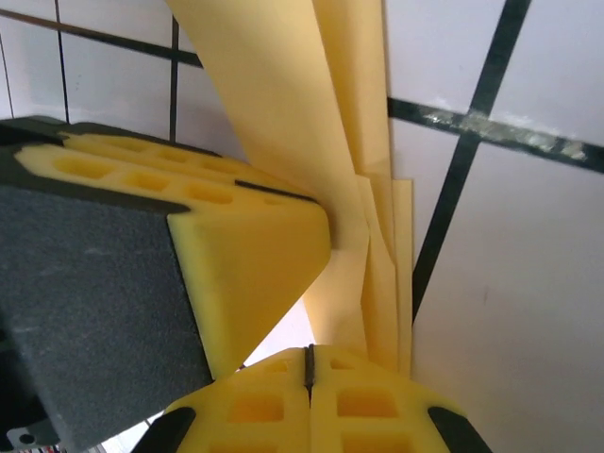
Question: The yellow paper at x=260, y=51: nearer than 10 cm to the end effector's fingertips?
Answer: Yep

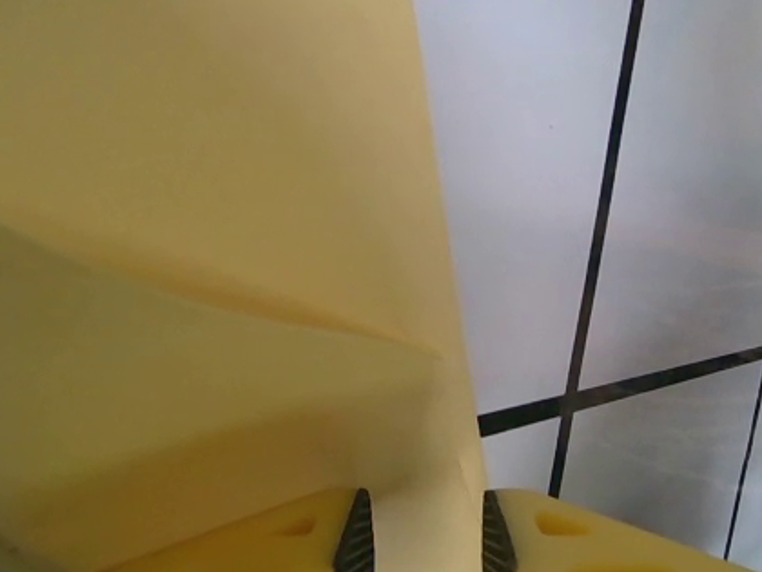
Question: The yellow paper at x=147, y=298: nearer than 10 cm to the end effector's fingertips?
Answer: Yep

